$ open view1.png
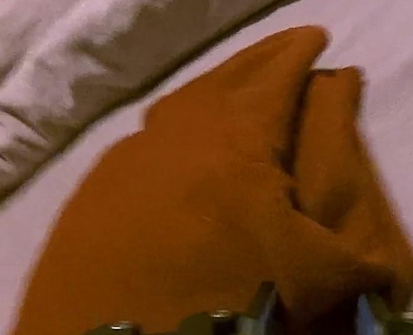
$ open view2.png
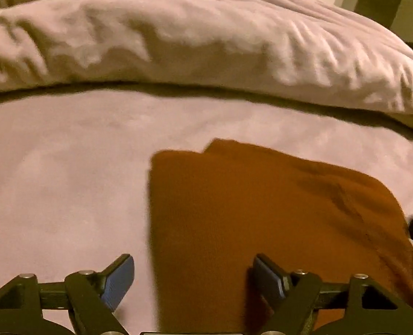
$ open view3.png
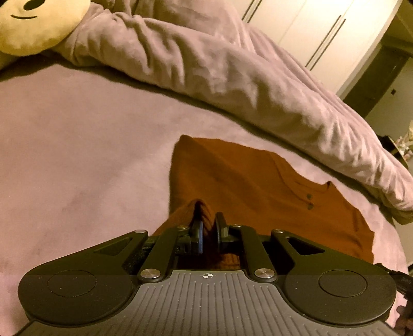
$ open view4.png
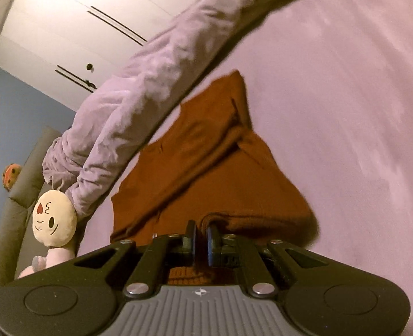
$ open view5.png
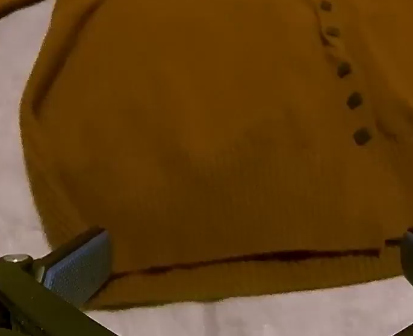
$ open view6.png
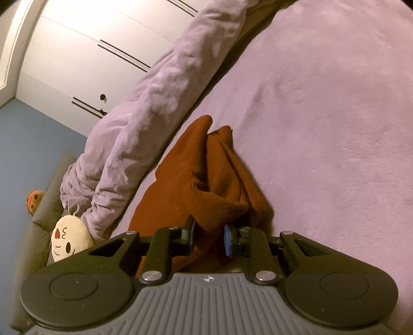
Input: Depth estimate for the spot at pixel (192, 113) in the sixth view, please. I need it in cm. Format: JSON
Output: {"result_cm": 45.2}
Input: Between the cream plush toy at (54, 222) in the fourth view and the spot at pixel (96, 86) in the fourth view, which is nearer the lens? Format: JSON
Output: {"result": "cream plush toy at (54, 222) in the fourth view"}
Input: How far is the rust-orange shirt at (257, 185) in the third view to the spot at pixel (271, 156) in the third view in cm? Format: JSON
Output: {"result_cm": 8.0}
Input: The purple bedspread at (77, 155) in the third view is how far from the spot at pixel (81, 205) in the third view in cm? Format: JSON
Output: {"result_cm": 7.1}
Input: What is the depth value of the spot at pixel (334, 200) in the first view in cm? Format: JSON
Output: {"result_cm": 15.6}
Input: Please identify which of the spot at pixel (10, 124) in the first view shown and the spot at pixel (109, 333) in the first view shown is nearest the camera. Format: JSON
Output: {"result": "spot at pixel (109, 333) in the first view shown"}
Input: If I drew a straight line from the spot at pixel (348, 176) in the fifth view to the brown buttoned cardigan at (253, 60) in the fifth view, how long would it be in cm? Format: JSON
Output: {"result_cm": 11.0}
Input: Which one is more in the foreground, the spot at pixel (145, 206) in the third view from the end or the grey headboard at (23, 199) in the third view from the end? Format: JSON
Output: {"result": "spot at pixel (145, 206) in the third view from the end"}
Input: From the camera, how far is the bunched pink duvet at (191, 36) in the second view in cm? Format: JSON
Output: {"result_cm": 33.9}
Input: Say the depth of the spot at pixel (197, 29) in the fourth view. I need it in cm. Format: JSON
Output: {"result_cm": 45.6}
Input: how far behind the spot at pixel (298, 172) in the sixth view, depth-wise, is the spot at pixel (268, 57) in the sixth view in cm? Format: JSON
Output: {"result_cm": 12.2}
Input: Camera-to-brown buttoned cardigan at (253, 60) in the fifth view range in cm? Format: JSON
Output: {"result_cm": 31.2}
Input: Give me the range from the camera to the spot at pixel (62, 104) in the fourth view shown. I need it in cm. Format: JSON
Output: {"result_cm": 214.8}
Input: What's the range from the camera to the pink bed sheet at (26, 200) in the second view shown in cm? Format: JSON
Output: {"result_cm": 25.4}
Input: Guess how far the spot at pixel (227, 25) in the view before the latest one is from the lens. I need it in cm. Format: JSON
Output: {"result_cm": 33.7}
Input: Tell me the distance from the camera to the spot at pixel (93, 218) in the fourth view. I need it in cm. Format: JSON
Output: {"result_cm": 76.6}
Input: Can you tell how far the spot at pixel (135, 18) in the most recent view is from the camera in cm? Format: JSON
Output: {"result_cm": 137.9}
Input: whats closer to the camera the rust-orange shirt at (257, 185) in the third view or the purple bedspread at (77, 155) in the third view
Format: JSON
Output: {"result": "purple bedspread"}
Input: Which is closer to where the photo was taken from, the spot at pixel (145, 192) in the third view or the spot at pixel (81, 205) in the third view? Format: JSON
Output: {"result": "spot at pixel (81, 205) in the third view"}
